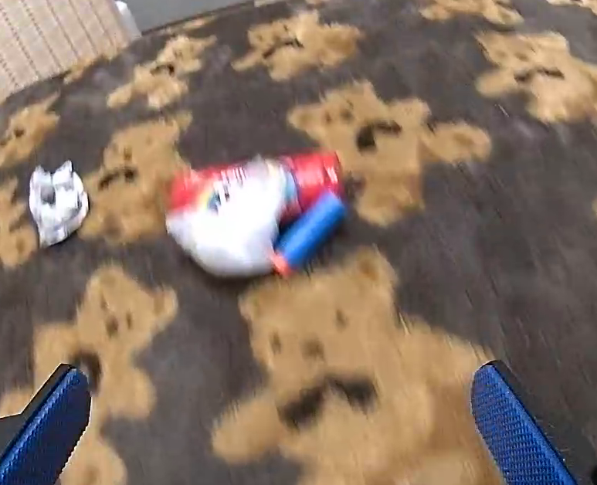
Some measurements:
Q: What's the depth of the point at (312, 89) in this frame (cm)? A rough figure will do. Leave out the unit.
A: 33
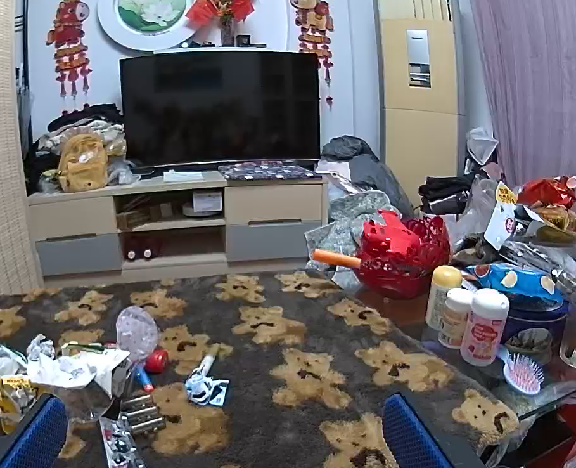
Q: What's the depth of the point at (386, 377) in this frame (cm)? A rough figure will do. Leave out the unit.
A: 48
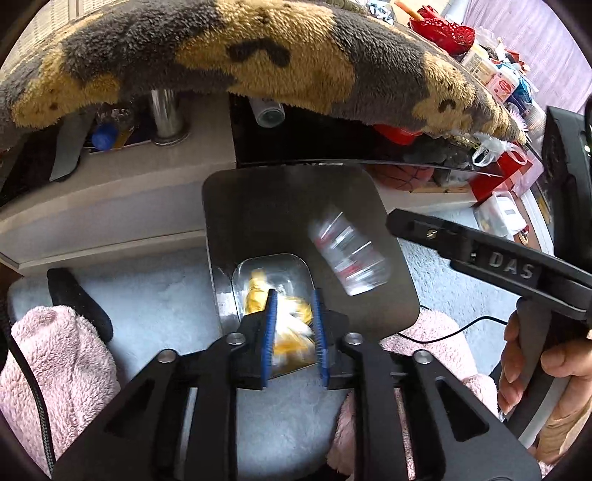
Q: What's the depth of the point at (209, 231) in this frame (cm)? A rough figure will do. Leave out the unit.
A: 19
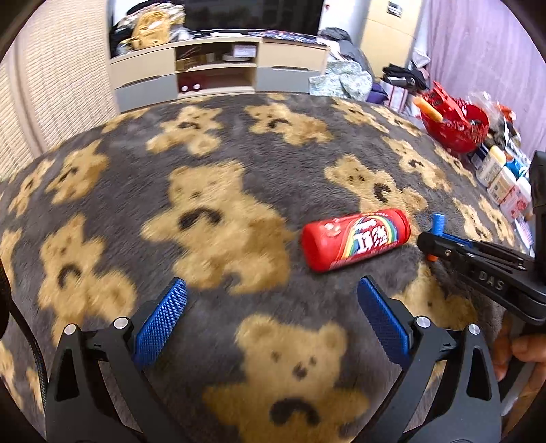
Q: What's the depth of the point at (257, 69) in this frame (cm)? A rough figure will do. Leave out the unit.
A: 108
